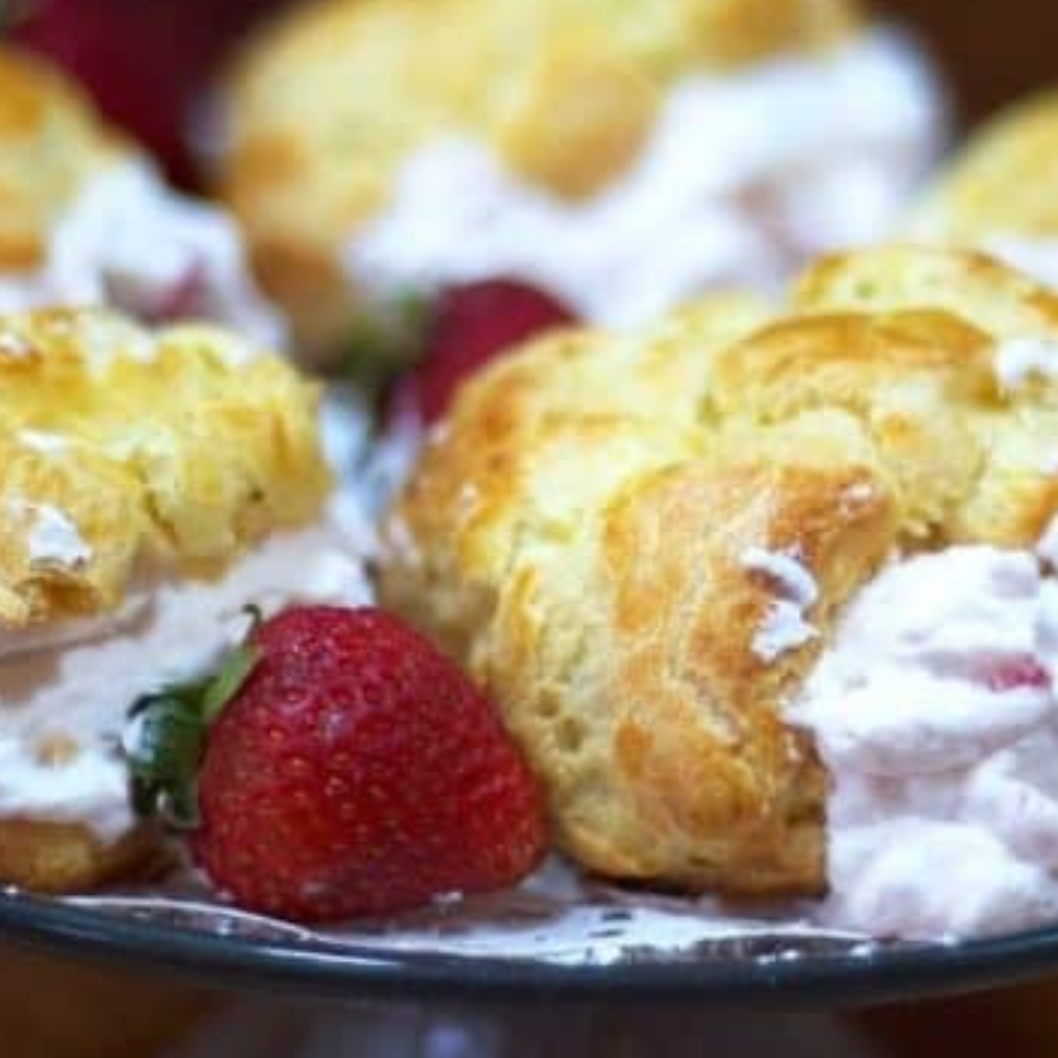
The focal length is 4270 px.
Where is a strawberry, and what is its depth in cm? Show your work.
Position in the image: (338, 770)
Edge pixels: (136, 731), (539, 813)
Span in the image = √((539 − 136)² + (813 − 731)²) = 411 px
Physical span ≈ 3.8 cm
Distance from the camera = focal length × physical span / span in the image = 4270 × 3.8 / 411 = 39.5 cm
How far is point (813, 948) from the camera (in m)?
0.387
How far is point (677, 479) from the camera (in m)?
0.411
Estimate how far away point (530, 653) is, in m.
0.409
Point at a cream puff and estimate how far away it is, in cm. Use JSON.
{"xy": [849, 590], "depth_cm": 40.4}
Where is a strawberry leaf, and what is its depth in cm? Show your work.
Position in the image: (181, 737)
Edge pixels: (142, 816), (256, 614)
Span in the image = √((256 − 142)² + (816 − 614)²) = 232 px
Physical span ≈ 2.2 cm
Distance from the camera = focal length × physical span / span in the image = 4270 × 2.2 / 232 = 40.5 cm
